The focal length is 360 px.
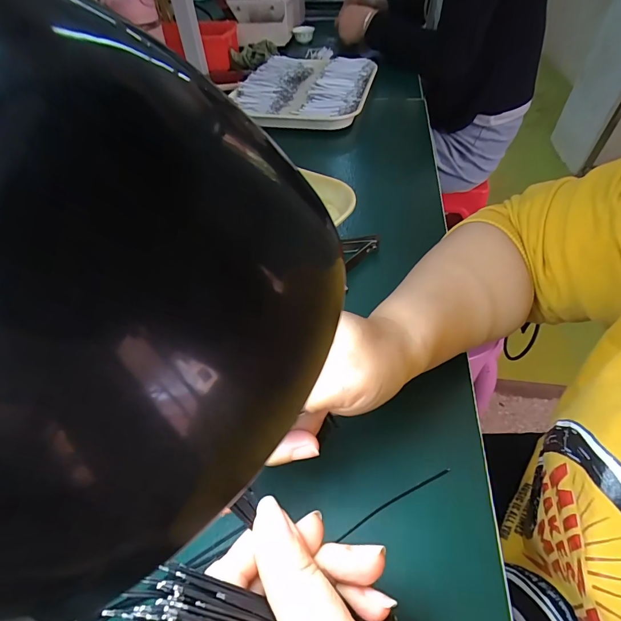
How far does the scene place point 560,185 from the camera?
0.257 meters

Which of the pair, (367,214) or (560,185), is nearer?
(560,185)

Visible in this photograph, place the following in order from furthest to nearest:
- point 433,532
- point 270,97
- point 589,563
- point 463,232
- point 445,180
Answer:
point 445,180 > point 270,97 > point 463,232 > point 433,532 > point 589,563

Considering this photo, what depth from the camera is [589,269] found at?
0.739ft

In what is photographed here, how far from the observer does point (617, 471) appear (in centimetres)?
16.5

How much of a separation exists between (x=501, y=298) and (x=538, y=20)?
79.7 centimetres

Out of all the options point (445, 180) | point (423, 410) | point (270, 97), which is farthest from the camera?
point (445, 180)

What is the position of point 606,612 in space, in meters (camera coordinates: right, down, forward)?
(0.122, 0.125, 0.150)

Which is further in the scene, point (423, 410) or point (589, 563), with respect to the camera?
point (423, 410)

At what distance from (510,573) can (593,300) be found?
0.668 feet

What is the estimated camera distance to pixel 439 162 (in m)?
0.912

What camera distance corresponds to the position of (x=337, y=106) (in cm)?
54.8

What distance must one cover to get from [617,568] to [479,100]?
96.7 cm

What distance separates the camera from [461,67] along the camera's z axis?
0.714 m

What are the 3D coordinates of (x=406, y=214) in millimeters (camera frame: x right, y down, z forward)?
(232, -231, 876)

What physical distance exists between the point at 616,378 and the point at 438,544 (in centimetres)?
12.9

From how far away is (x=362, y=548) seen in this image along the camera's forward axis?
0.141 m

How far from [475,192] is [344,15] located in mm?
556

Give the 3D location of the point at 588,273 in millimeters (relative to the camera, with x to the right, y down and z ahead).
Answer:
(174, -23, 227)

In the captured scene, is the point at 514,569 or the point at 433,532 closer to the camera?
the point at 433,532

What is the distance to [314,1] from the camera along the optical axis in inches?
41.46

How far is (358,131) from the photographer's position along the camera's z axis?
593 millimetres

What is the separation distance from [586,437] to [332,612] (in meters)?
0.150
